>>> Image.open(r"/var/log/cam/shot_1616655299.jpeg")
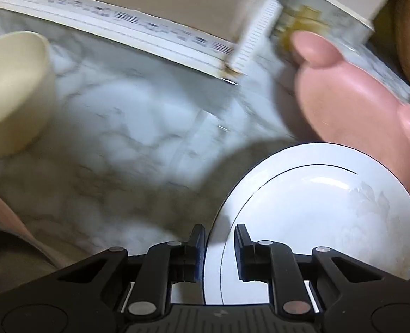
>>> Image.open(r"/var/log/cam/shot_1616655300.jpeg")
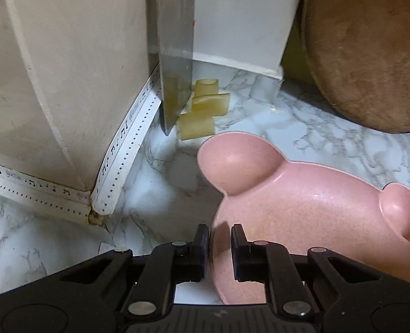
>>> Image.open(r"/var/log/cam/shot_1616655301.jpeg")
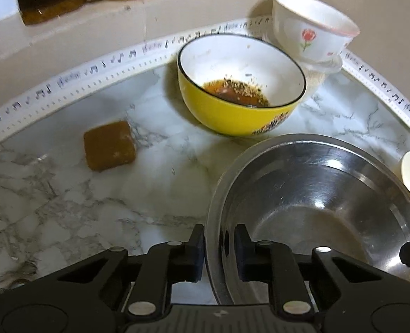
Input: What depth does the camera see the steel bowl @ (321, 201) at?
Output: The range from the camera to the steel bowl @ (321, 201) is 21 centimeters.
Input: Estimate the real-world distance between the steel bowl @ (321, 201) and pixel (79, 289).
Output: The steel bowl @ (321, 201) and pixel (79, 289) are 20 centimeters apart.
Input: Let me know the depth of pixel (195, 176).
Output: In this image, the depth of pixel (195, 176) is roughly 25 centimeters.
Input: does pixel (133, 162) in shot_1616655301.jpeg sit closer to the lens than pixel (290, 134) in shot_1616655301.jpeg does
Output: no
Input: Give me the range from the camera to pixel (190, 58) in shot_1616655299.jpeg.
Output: Relative to the camera, pixel (190, 58) in shot_1616655299.jpeg sits at a depth of 19 centimeters.
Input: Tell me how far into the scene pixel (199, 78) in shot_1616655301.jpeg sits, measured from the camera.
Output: The estimated depth of pixel (199, 78) in shot_1616655301.jpeg from the camera is 29 centimeters.
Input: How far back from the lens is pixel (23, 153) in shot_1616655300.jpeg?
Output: Seen from the camera, pixel (23, 153) in shot_1616655300.jpeg lies at a depth of 16 centimeters.
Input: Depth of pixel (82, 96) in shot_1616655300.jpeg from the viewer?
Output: The distance between the lens and pixel (82, 96) in shot_1616655300.jpeg is 15 centimeters.
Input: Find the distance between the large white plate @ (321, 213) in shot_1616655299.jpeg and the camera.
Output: The large white plate @ (321, 213) in shot_1616655299.jpeg has a depth from the camera of 19 centimeters.
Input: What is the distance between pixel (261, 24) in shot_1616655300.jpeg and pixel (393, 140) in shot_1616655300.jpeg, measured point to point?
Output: In the real scene, pixel (261, 24) in shot_1616655300.jpeg and pixel (393, 140) in shot_1616655300.jpeg are separated by 31 centimeters, point to point.
